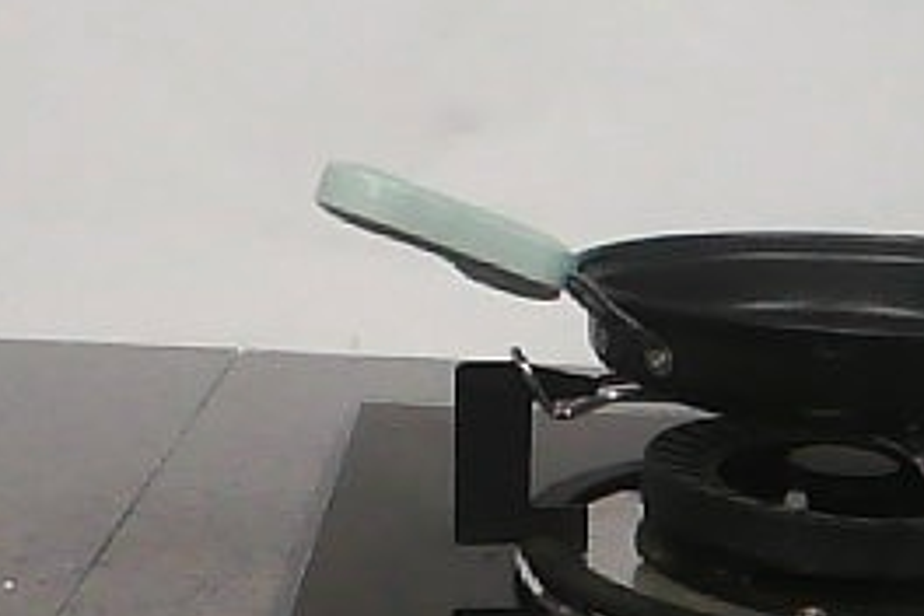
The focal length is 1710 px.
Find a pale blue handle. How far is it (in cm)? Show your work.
Pixel: (505, 253)
Opposite edges: (324, 179), (566, 280)
Apparent size = √((566 − 324)² + (280 − 179)²) = 262 px
Real size ≈ 6.2 cm
Depth = focal length × real size ÷ apparent size = 1710 × 6.2 ÷ 262 = 40.5 cm
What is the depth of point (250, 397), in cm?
66.7
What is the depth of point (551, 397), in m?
0.453
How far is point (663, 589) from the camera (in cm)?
44.2
